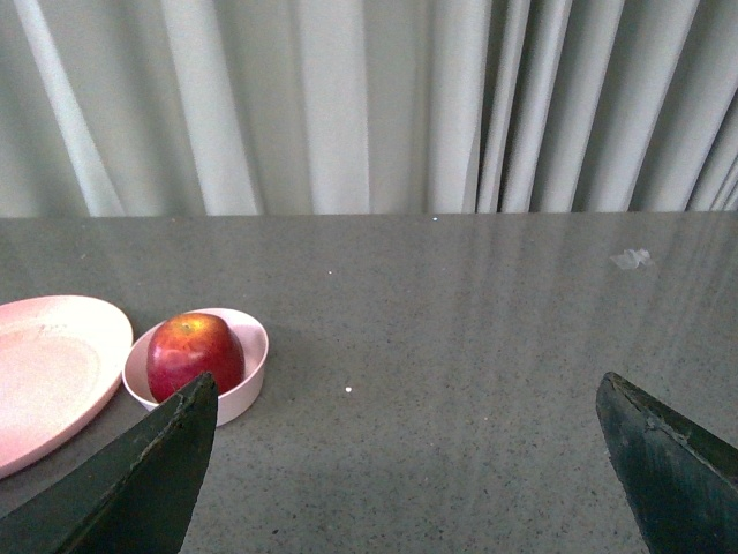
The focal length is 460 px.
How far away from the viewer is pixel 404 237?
2.206 feet

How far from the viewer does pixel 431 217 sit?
0.73 meters

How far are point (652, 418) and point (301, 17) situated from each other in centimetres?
62.0

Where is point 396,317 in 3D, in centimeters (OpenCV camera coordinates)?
(2.9, 3.9, 50.2)

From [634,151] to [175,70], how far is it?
0.65 m

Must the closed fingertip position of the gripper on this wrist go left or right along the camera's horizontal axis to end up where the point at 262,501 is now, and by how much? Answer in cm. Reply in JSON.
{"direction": "left", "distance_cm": 8.4}

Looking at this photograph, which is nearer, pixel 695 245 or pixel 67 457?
pixel 67 457

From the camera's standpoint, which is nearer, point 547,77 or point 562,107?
point 547,77

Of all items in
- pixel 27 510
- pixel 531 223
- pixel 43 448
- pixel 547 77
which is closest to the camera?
pixel 27 510

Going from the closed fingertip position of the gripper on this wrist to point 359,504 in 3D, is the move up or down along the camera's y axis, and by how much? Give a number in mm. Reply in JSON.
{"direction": "down", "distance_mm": 134}

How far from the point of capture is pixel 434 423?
0.38 metres

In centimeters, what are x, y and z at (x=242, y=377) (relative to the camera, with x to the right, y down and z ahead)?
(-11.0, 8.3, 39.9)

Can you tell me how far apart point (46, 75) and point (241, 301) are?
16.38 inches

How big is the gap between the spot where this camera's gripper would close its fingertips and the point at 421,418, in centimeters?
30.0

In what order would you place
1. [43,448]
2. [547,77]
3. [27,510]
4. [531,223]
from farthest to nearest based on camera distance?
1. [531,223]
2. [547,77]
3. [43,448]
4. [27,510]

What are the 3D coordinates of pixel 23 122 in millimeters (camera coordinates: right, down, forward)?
(-514, -237, 675)

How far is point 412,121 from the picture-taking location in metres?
0.65

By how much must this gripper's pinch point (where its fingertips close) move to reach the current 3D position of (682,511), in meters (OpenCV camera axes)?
(0.045, 0.016, -0.024)

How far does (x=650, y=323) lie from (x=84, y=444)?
55.1 cm

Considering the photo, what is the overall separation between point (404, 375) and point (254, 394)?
0.445 ft

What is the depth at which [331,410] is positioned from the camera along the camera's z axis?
39.3 cm

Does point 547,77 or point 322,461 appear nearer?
point 322,461

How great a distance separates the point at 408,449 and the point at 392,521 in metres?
0.06

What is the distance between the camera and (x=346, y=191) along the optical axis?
700mm

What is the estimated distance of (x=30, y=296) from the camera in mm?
545

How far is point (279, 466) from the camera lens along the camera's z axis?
347 mm

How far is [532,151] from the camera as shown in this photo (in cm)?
65.1
